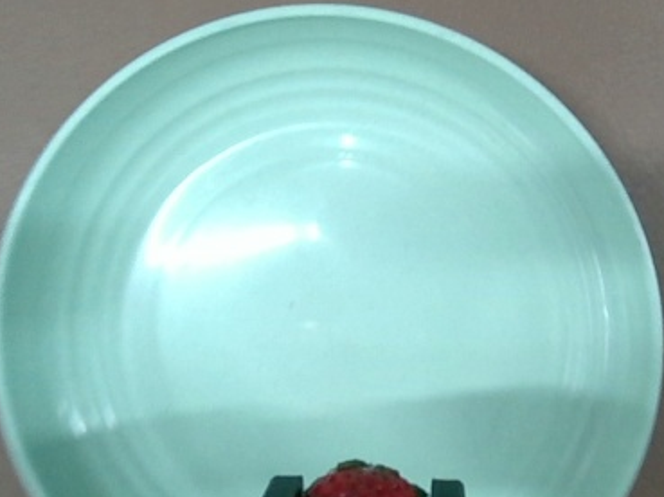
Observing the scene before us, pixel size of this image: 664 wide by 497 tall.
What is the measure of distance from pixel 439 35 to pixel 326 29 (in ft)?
0.108

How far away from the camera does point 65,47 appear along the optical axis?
239 mm

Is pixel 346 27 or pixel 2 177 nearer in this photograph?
pixel 346 27

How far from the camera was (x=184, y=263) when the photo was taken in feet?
0.760

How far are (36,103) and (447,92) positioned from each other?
0.442 ft

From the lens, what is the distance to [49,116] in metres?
0.241

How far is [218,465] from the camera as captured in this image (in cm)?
23.3

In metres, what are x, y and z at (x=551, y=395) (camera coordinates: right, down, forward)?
(0.069, 0.046, 0.213)

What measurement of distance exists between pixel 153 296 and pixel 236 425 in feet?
0.165

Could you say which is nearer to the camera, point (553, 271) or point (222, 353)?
point (553, 271)

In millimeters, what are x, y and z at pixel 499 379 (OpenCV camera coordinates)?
(54, 42, 219)

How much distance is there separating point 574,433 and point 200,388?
121 millimetres

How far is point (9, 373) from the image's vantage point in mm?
219

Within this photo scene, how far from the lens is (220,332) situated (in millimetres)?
232

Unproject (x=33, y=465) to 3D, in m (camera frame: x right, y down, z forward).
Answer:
(-0.090, 0.066, 0.219)

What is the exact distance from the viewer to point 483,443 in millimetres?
220

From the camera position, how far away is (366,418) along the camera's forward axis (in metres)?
0.227

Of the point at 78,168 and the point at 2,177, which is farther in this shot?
the point at 2,177

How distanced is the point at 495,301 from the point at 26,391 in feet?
0.485

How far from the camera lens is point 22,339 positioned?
0.729 feet

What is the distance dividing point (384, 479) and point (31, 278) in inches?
5.21
